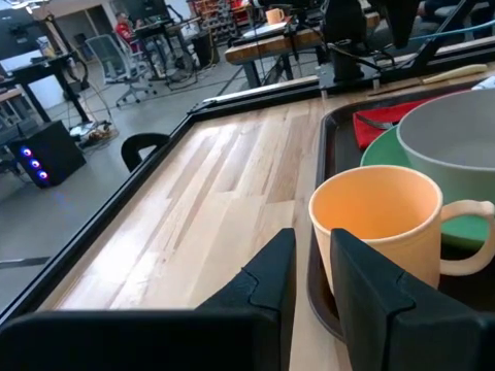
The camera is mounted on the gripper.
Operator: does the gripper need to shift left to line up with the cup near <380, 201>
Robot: no
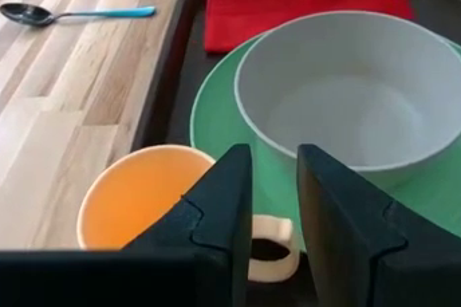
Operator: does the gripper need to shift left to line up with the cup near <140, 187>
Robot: yes
